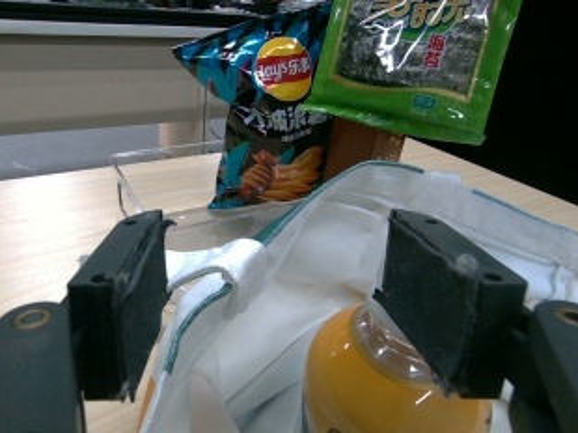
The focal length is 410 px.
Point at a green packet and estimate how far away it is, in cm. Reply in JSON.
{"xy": [418, 36], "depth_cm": 28.2}
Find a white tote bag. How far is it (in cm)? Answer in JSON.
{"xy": [248, 299], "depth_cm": 16.9}
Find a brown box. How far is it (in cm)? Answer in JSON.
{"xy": [360, 142], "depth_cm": 36.6}
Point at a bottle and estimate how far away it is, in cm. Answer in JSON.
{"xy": [371, 391], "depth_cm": 12.2}
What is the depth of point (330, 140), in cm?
39.7
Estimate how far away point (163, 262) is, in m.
0.098
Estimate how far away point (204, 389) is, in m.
0.233
